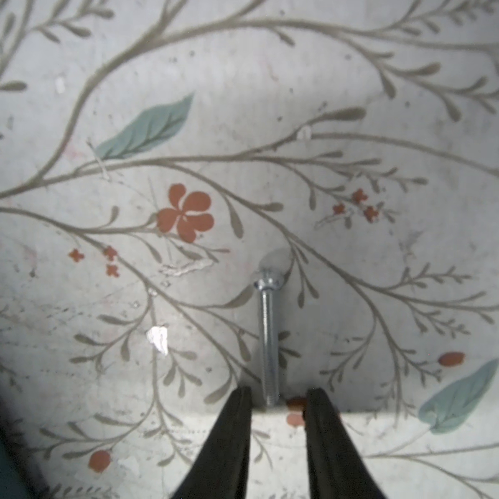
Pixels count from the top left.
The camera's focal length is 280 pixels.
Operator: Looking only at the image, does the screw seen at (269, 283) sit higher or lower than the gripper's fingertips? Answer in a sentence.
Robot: In the image, the screw seen at (269, 283) appears higher than the gripper's fingertips.
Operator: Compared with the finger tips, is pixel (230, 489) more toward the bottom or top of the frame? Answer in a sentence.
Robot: Pixel (230, 489) is nearer the bottom of the frame than the finger tips.
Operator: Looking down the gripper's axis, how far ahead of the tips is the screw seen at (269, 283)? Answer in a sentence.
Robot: The approach-axis offset between the TCP and the screw seen at (269, 283) is 0.9cm.
